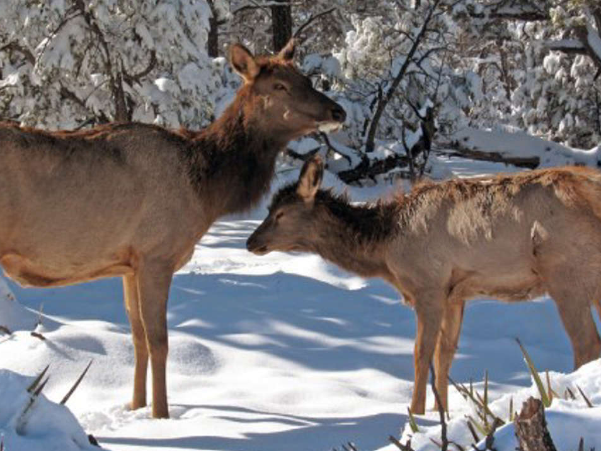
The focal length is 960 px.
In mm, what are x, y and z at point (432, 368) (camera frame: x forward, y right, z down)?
(6156, 847, 920)

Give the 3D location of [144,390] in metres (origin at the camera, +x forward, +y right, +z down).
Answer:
(6.90, -1.12, 1.19)

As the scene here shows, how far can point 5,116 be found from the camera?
20071mm

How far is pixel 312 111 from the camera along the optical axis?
7.65m

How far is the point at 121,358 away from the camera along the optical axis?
775 cm

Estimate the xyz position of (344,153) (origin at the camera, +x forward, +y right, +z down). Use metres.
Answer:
(19.33, 0.90, -1.46)

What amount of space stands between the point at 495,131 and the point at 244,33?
8.63 metres

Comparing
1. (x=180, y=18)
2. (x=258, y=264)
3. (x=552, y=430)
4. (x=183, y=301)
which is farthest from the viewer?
(x=180, y=18)

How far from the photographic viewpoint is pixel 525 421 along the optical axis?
282 cm

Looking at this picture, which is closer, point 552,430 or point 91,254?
point 552,430

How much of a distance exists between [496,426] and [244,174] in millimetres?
4262

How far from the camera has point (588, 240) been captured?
663cm

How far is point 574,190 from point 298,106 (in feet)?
7.43

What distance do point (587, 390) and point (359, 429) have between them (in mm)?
2219

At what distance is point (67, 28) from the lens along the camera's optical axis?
17.9 metres

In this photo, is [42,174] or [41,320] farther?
[41,320]

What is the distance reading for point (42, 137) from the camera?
22.1 feet

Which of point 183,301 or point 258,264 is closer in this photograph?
point 183,301

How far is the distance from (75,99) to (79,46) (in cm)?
121

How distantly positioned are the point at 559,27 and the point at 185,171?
13.8 m

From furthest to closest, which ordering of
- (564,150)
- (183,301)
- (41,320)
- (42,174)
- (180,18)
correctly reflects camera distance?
(564,150) > (180,18) > (183,301) > (41,320) > (42,174)

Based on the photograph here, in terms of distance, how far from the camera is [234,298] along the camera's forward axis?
10.3 metres

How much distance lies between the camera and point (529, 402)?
2851 millimetres
